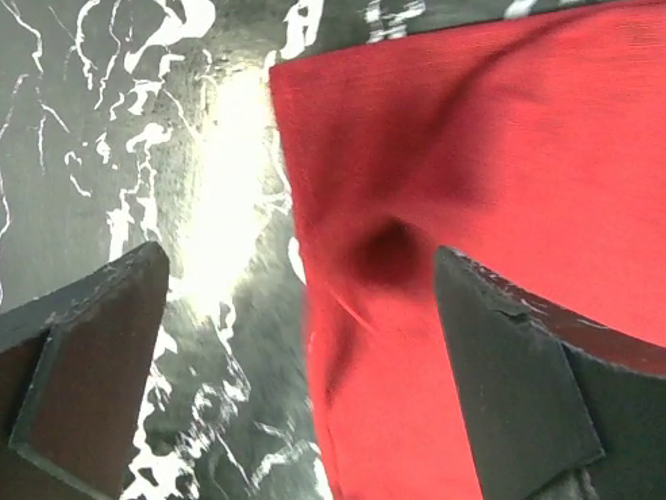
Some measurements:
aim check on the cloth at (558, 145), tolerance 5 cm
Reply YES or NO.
NO
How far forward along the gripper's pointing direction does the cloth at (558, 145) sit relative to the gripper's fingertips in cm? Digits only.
8.2
